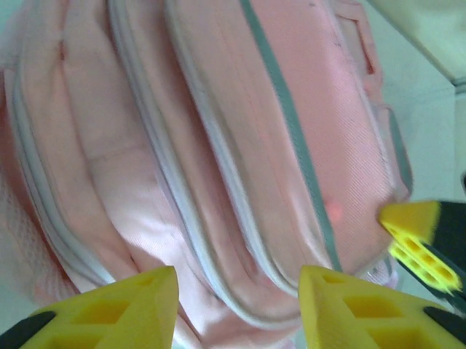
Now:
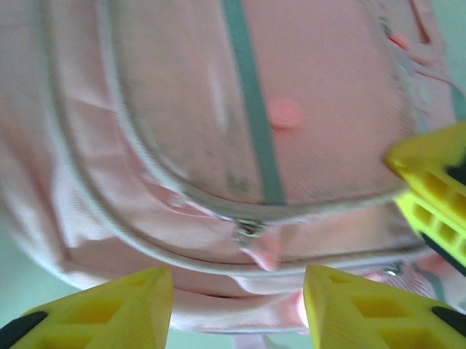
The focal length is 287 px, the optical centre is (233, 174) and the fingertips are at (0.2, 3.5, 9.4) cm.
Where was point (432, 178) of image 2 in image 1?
[411, 241]
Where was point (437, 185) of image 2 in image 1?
[413, 245]
